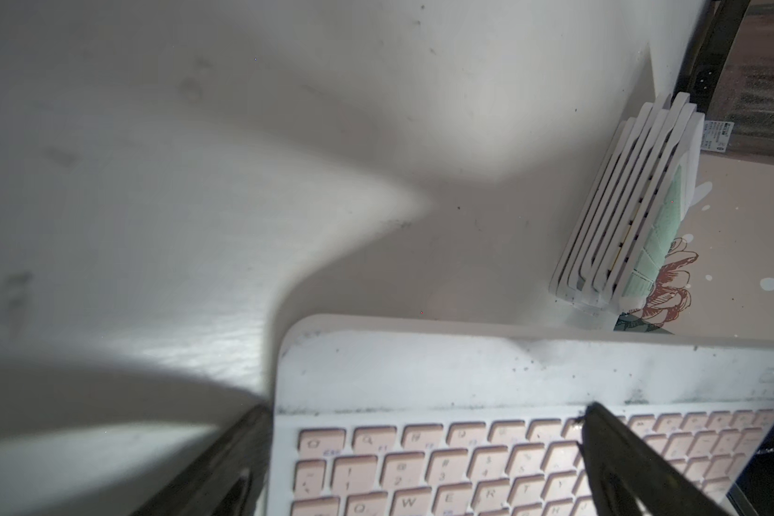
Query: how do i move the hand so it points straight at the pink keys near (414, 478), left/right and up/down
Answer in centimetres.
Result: 0.3 left; 2.7 down
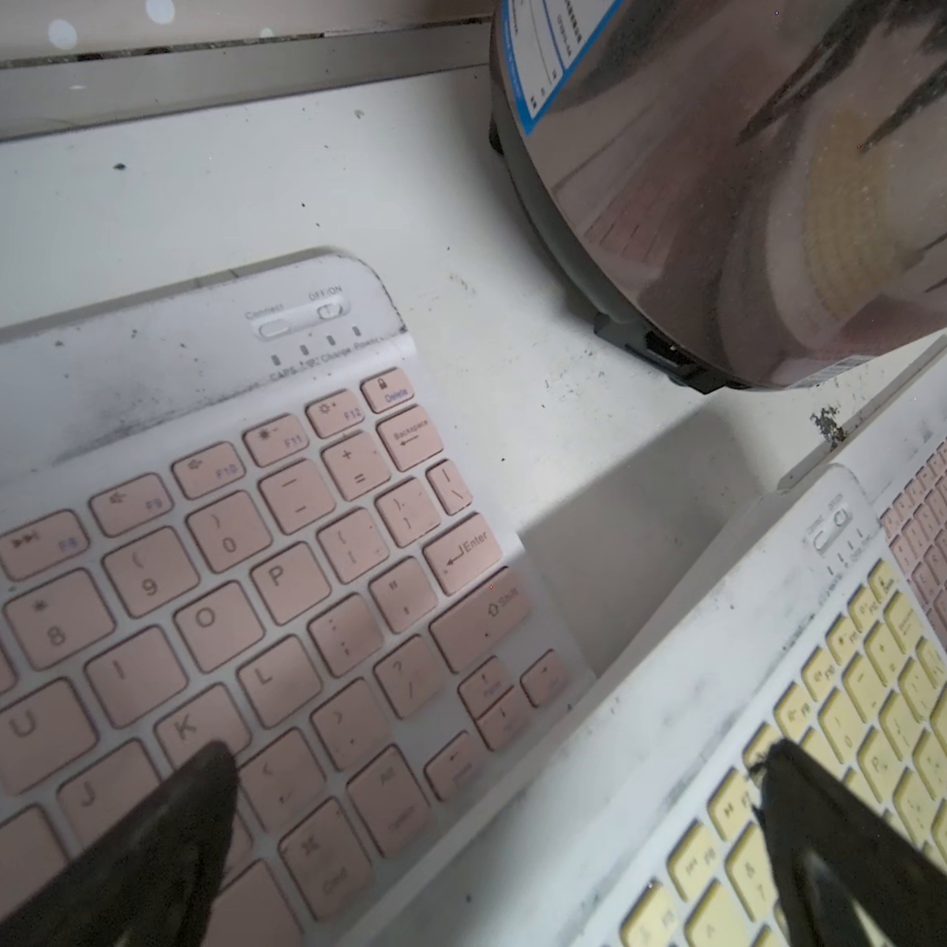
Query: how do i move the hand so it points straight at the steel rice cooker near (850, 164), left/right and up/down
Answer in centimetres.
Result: 8.0 right; 9.1 up
